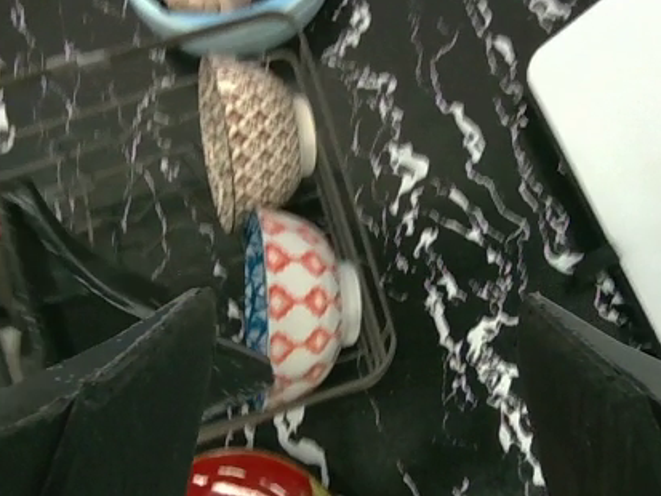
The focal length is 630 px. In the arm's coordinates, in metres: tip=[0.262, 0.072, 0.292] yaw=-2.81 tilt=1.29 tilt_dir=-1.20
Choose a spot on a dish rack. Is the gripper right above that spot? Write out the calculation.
Dish rack: pixel (106, 136)
Spot straight below the gripper: (428, 430)
Offset right in the picture ~ -0.256 m
Offset up in the picture ~ 0.238 m
Picture right, in the arm's axes = (cos(yaw), sin(yaw)) = (cos(-2.81), sin(-2.81)) = (-0.946, -0.326)
Picture up, in the arm's axes = (-sin(yaw), cos(yaw)) = (0.326, -0.946)
Move = offset right * picture right + offset up * picture up = -0.256 * (-0.946, -0.326) + 0.238 * (0.326, -0.946) = (0.320, -0.142) m
Target = tip + move = (0.262, 0.072) + (0.320, -0.142) = (0.582, -0.070) m
Distance to move = sqrt(0.320**2 + (-0.142)**2) = 0.350 m
Lined up (within 0.02 m)? 0.350 >= 0.02, so no
